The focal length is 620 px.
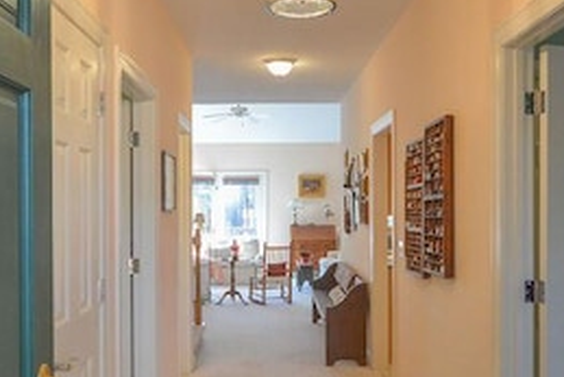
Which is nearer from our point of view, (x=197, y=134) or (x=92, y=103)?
(x=92, y=103)

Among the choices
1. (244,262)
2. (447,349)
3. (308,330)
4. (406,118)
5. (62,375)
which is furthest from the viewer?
(244,262)

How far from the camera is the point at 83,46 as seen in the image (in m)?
2.16

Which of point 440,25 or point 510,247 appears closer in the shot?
point 510,247

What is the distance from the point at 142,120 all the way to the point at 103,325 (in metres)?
1.45

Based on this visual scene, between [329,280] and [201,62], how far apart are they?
2.71 meters

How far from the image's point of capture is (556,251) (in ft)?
7.72

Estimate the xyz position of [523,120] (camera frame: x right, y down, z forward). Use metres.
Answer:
(0.89, -0.25, 2.36)

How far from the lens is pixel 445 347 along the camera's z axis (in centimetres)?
310

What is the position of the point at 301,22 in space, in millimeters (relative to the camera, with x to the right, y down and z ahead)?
(124, -1102, 4198)

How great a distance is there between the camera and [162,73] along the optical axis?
3.72 m

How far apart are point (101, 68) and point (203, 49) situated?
251 centimetres

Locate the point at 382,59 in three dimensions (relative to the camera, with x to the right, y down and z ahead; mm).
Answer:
(746, -962, 4749)

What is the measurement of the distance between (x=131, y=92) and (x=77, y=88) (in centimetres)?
121

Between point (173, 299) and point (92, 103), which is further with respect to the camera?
point (173, 299)

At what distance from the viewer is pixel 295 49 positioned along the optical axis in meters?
4.86

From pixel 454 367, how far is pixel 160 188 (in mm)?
1875

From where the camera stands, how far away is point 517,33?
87.8 inches

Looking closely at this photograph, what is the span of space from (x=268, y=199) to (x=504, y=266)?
29.0ft

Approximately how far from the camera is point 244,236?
11.1 metres

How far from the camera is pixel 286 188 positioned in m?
11.2

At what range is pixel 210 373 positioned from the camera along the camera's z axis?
505 centimetres

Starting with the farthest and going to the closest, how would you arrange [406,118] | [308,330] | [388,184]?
[308,330], [388,184], [406,118]
